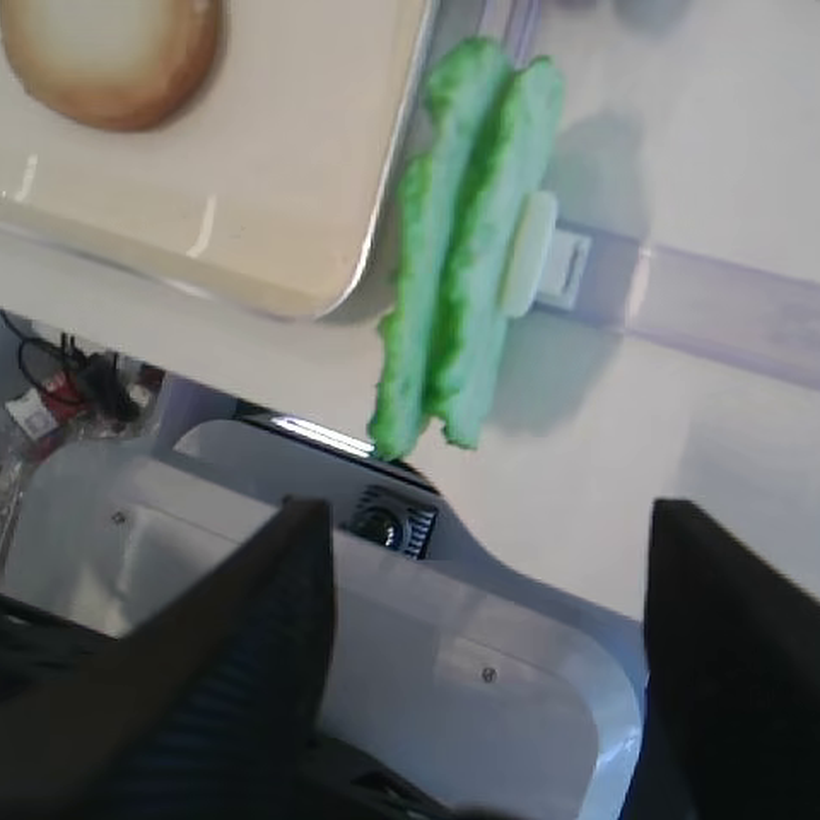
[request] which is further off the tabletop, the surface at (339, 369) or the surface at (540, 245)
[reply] The surface at (540, 245)
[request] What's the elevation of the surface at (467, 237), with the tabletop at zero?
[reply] 10.6 cm
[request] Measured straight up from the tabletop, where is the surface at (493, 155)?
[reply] 10.0 cm
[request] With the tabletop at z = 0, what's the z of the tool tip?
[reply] 18.3 cm
